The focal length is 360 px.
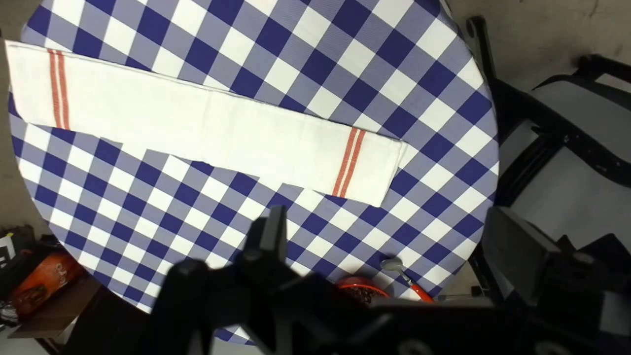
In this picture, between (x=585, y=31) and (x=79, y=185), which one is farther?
(x=585, y=31)

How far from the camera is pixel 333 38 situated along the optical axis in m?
0.544

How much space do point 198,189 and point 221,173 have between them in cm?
6.3

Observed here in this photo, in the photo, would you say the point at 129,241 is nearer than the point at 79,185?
No

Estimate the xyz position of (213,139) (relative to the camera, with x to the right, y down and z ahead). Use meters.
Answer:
(-0.180, -0.068, 0.643)

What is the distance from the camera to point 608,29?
4.223 feet

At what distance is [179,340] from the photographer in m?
0.079

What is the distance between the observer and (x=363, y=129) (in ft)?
2.010

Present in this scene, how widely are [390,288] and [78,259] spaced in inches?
28.04

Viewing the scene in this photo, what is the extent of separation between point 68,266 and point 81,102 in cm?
156.8

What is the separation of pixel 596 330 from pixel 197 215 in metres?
0.721

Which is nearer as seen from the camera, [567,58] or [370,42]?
[370,42]

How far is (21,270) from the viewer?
5.505ft

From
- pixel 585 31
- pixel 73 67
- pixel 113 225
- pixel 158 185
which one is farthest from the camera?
pixel 585 31

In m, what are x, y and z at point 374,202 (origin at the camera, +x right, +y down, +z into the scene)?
(0.113, 0.048, 0.685)

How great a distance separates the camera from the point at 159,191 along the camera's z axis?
712 millimetres

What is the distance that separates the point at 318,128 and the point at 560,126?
462 mm

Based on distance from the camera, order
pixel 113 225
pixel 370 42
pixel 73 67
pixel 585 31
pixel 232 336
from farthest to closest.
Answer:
pixel 585 31 > pixel 232 336 > pixel 113 225 > pixel 73 67 > pixel 370 42

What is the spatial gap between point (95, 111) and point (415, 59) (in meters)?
0.547

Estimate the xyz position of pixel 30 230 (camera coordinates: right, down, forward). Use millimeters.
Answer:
(-1456, 275, 1854)

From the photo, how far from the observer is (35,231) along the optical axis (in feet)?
6.084

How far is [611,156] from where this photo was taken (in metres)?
0.588

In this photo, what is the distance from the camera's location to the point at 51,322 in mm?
1673
